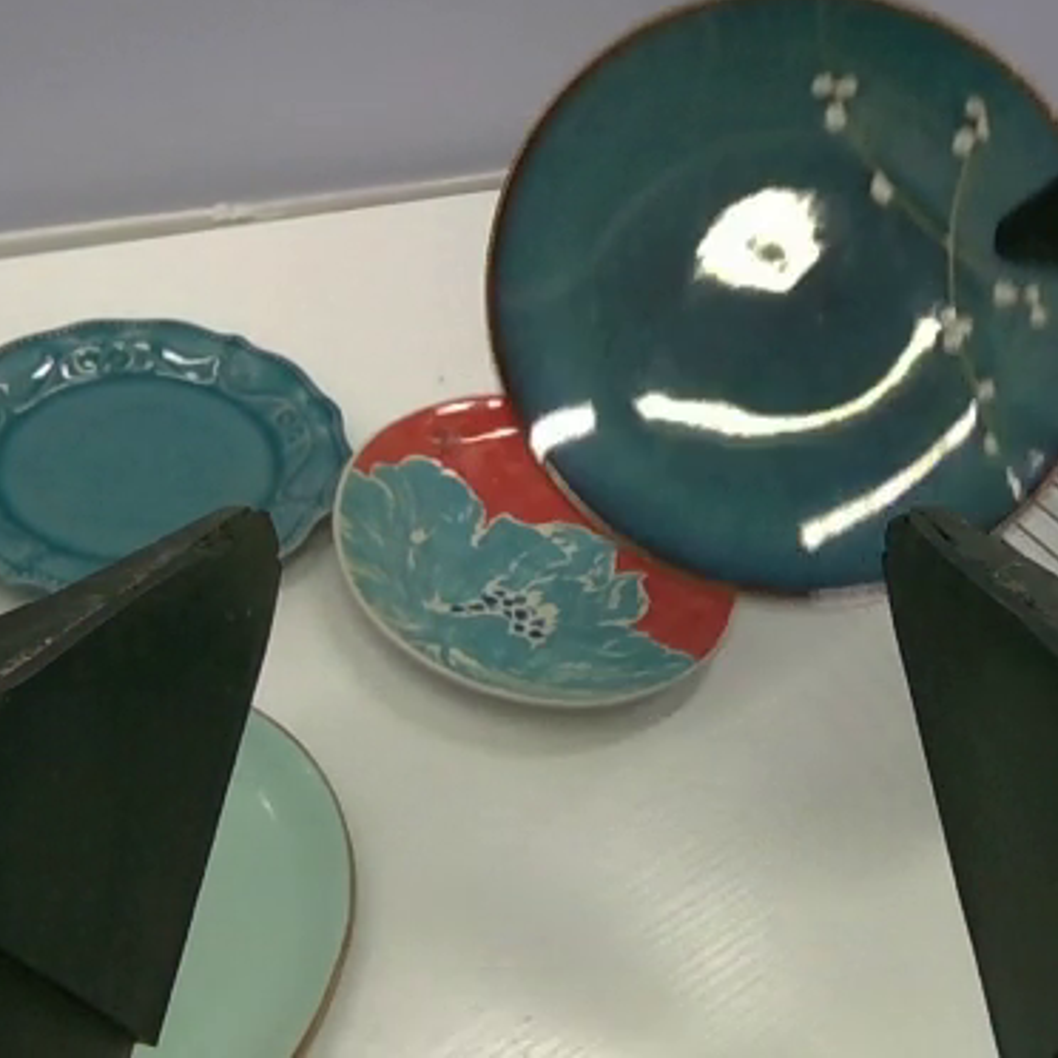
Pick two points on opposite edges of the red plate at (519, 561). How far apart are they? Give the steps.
Physical size ~ 20.1 cm
Opposite edges: (361, 447), (655, 695)
Size in pixels = sqrt((655 - 361)**2 + (695 - 447)**2) = 385 px
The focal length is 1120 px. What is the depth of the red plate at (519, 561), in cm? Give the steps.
Distance from the camera = focal length * physical size / size in pixels = 1120 * 20.1 / 385 = 58.5 cm
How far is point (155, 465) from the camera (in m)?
0.564
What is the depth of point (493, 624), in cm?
53.9
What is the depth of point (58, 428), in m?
0.565
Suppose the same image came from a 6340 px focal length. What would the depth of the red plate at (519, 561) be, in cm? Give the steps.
Distance from the camera = focal length * physical size / size in pixels = 6340 * 20.1 / 385 = 331.0 cm
